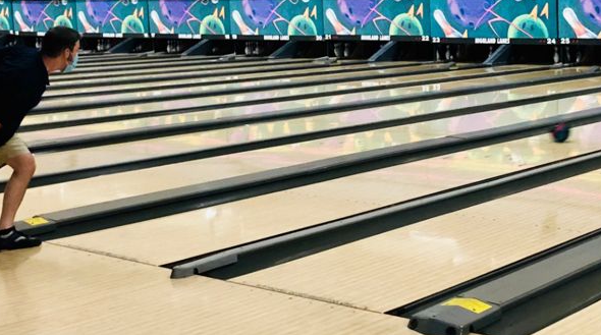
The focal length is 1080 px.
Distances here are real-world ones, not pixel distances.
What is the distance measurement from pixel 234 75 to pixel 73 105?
3961mm

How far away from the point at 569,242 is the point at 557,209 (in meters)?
0.72

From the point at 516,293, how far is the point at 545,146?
368 cm

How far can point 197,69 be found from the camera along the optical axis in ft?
50.7

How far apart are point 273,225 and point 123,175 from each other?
174cm

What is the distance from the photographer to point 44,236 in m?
4.78

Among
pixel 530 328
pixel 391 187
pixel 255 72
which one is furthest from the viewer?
pixel 255 72

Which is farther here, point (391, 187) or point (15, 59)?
point (391, 187)

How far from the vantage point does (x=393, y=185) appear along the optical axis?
580cm

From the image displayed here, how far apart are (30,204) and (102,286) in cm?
169

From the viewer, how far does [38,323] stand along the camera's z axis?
11.4ft

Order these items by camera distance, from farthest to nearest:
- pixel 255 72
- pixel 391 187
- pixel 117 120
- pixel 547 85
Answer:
1. pixel 255 72
2. pixel 547 85
3. pixel 117 120
4. pixel 391 187

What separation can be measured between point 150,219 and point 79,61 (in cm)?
1230

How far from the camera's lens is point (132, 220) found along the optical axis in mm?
5090

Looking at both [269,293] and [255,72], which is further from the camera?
[255,72]

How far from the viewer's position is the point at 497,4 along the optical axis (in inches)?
611

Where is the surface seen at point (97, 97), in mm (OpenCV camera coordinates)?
(-2084, -730, 11348)

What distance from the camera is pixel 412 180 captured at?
19.5 ft

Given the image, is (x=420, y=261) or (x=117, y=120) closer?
(x=420, y=261)

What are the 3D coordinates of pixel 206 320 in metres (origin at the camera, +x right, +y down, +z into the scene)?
(-0.29, 0.48, 3.46)

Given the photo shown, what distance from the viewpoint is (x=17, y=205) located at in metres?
4.43

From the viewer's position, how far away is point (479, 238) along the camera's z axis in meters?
4.47

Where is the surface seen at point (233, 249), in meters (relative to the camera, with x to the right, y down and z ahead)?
(-0.26, 0.33, 4.37)
